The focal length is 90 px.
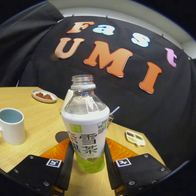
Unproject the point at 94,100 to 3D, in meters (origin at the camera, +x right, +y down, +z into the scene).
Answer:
(-0.004, 0.004, 0.094)

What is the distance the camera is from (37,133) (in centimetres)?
20.7

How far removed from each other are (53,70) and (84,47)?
373mm

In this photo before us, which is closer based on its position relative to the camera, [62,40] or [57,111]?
[57,111]

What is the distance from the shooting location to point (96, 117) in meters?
0.08

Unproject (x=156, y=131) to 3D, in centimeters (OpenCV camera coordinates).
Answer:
(56.6, 34.8, 65.0)

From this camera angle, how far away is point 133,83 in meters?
0.64

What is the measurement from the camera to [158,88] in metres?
0.62

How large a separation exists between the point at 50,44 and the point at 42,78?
0.47 meters

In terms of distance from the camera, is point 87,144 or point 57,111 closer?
point 87,144

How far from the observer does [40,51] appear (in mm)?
726

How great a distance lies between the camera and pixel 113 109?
0.68 meters

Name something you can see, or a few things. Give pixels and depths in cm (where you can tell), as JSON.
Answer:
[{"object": "white-and-green label", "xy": [85, 127], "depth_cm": 8.2}, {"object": "white ceramic cup", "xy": [11, 126]}]

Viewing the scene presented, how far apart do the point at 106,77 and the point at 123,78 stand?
0.13 metres

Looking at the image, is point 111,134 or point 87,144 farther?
point 111,134

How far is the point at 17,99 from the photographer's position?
318mm

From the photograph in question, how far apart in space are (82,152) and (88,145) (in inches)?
0.80

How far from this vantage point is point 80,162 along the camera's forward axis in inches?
4.30
